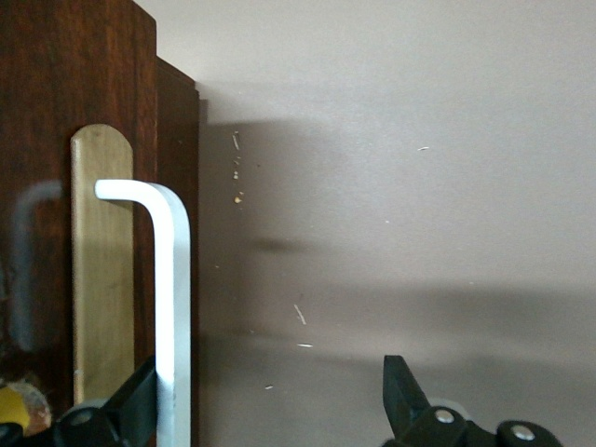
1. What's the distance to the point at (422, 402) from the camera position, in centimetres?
11.3 cm
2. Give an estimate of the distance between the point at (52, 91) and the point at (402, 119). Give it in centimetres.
19.7 cm
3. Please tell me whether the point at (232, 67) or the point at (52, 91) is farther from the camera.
the point at (232, 67)
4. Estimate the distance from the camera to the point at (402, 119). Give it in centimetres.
24.3 cm
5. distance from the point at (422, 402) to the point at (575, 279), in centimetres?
17.2 cm
